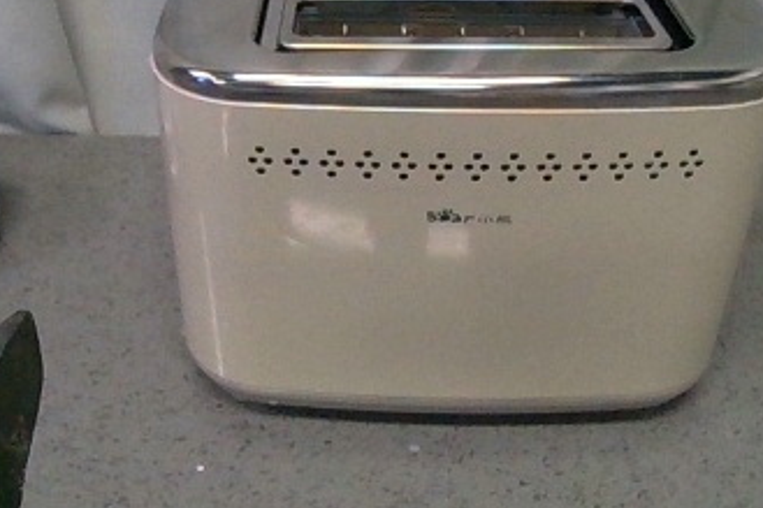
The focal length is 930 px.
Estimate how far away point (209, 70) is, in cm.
33.7
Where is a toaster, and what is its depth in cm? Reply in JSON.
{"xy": [478, 237], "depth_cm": 35.6}
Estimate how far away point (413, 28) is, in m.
0.371
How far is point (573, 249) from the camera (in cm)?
36.0
